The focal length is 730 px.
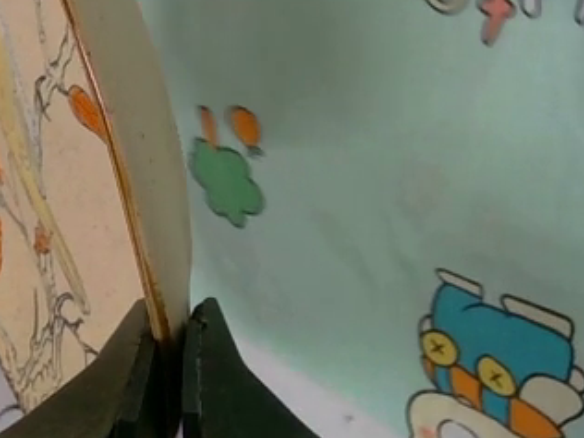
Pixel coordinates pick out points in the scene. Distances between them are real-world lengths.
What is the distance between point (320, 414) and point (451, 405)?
84 mm

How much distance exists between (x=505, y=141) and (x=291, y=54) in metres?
0.095

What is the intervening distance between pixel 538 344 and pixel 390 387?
7.9cm

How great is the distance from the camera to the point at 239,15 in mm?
308

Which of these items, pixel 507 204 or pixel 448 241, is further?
pixel 448 241

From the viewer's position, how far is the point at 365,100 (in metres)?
0.270

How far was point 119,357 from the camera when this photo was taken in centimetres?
10.5

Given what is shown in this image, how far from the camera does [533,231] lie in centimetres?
23.9

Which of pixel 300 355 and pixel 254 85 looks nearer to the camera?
pixel 254 85

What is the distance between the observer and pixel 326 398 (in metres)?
0.346

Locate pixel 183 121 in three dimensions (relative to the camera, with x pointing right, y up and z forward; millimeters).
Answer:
(-54, 49, 361)

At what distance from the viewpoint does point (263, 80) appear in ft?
1.011

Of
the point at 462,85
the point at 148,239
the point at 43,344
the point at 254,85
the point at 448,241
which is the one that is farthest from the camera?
the point at 254,85

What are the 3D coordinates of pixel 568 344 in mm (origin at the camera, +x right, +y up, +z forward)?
(86, -40, 241)

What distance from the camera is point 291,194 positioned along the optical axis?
32.0 centimetres

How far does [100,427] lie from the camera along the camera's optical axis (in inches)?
3.13

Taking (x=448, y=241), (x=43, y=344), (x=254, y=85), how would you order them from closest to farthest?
1. (x=43, y=344)
2. (x=448, y=241)
3. (x=254, y=85)

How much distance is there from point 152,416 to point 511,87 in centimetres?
17.6

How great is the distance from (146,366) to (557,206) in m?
0.164

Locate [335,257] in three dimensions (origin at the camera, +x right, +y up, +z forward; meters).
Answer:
(0.017, -0.016, 0.311)

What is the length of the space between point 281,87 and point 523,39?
108mm

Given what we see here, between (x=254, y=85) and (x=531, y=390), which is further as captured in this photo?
(x=254, y=85)

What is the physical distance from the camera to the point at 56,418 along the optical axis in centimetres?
8.2
